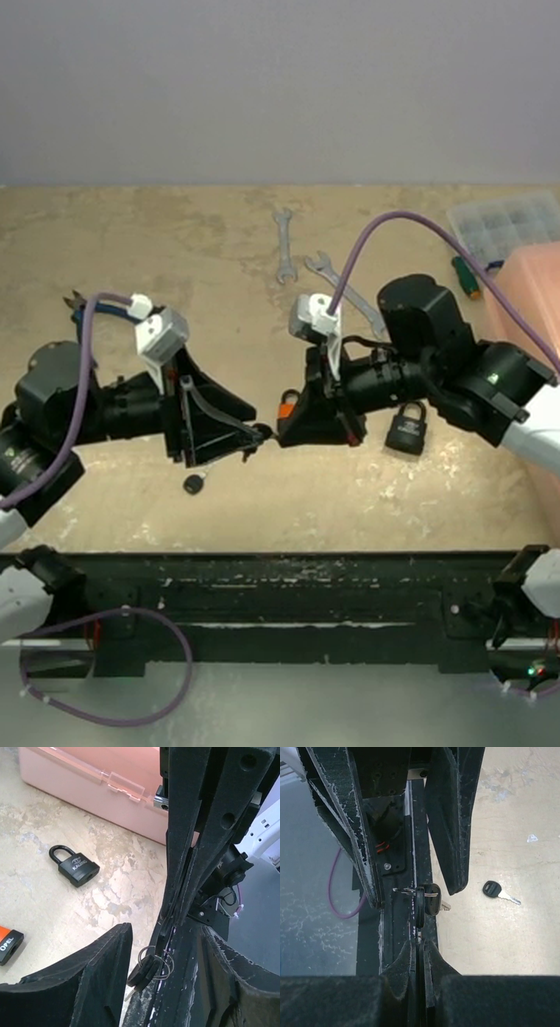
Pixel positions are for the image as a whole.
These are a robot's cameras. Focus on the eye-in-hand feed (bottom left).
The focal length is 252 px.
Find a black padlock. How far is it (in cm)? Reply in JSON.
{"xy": [75, 866], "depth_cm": 43.9}
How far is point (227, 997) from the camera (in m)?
0.062
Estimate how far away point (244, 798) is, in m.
0.131
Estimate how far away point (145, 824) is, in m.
0.565
